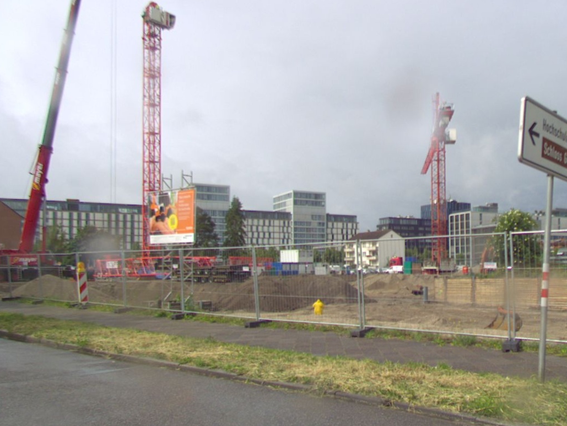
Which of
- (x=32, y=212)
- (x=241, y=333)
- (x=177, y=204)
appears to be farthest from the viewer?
(x=32, y=212)

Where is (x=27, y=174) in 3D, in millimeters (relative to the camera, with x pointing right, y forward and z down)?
(-31989, 76888, -4497)

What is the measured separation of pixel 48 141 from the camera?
77865mm

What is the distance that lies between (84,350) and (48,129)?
72.6 metres

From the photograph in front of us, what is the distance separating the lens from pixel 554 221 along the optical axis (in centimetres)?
603

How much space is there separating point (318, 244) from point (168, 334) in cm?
392

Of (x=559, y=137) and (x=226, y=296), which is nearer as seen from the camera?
(x=559, y=137)

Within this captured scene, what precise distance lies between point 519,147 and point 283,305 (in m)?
43.1

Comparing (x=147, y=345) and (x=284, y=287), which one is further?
(x=284, y=287)

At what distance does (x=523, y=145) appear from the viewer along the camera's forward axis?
5576mm

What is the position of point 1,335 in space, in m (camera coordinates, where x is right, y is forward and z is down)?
(-6.96, 15.00, 3.02)

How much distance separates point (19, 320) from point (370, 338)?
1111cm

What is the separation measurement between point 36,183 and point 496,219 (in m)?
58.7

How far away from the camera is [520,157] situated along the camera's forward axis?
5.56 meters

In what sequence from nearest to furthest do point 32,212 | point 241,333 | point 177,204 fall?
point 241,333 → point 177,204 → point 32,212

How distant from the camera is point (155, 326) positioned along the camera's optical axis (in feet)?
48.0

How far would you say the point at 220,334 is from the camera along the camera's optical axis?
12.4m

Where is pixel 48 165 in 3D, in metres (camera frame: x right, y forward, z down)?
(-29.94, 77.88, -5.78)

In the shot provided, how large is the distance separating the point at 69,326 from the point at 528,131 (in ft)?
41.3

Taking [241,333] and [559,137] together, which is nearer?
[559,137]

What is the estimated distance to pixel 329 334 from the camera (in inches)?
464

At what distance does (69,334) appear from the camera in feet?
43.3

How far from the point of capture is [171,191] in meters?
22.3
